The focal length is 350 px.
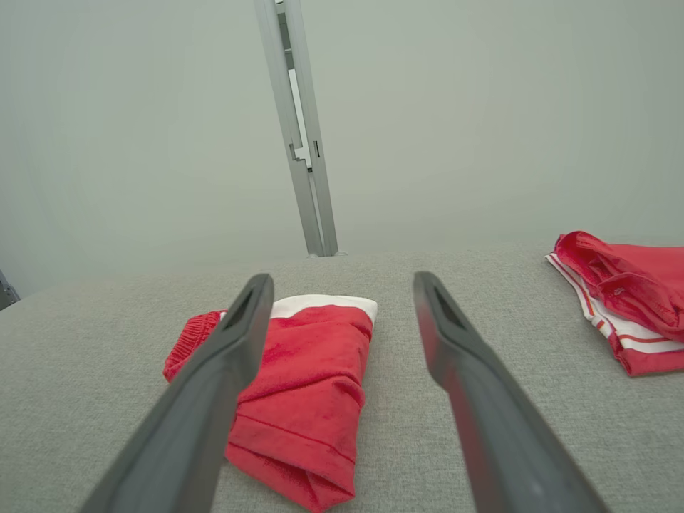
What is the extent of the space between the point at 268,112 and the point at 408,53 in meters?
0.30

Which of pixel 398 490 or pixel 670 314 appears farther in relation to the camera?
pixel 670 314

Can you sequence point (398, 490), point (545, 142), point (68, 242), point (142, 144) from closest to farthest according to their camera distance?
1. point (398, 490)
2. point (545, 142)
3. point (142, 144)
4. point (68, 242)

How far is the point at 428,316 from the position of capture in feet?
0.30

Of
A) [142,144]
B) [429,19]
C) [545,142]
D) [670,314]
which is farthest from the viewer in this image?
[142,144]

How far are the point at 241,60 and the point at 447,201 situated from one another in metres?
0.52

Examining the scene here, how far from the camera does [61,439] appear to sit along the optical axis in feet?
0.89

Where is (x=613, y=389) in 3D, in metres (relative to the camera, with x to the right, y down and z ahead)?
(0.192, 0.094, 0.250)

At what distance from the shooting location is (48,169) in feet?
2.77

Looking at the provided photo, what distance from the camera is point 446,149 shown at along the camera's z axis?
71.9cm

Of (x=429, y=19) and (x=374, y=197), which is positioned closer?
(x=429, y=19)

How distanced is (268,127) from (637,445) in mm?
739

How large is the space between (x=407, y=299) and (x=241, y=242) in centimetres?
58.9

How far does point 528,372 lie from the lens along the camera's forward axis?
27.3cm

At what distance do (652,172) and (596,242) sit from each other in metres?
0.51

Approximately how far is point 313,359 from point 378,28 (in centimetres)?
63.8

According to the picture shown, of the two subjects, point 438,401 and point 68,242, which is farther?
point 68,242

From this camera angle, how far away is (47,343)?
0.40 metres

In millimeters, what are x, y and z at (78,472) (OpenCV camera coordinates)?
(-195, 160, 246)

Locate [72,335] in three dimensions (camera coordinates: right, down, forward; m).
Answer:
(-0.326, 0.096, 0.408)

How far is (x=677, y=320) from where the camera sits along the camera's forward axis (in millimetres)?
256

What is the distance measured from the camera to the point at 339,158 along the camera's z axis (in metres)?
0.75

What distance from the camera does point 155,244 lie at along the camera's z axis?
904mm
